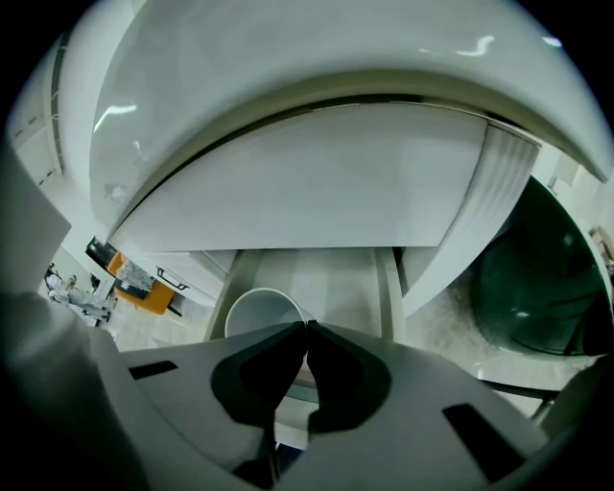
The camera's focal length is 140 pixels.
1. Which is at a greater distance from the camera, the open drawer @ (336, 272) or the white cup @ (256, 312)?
It would be the open drawer.
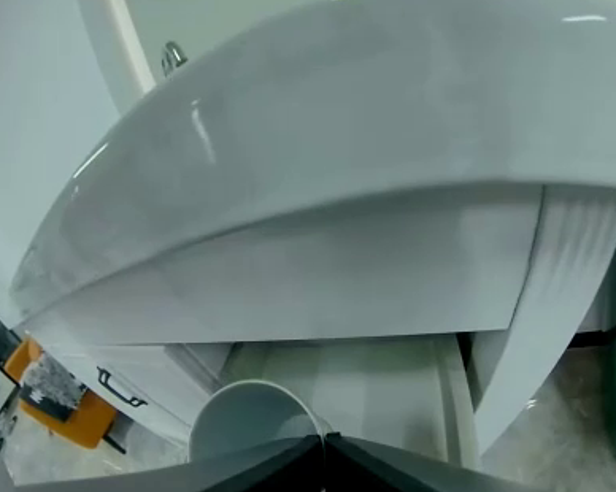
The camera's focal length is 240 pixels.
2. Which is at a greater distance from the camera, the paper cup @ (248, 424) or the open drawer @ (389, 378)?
It would be the open drawer.
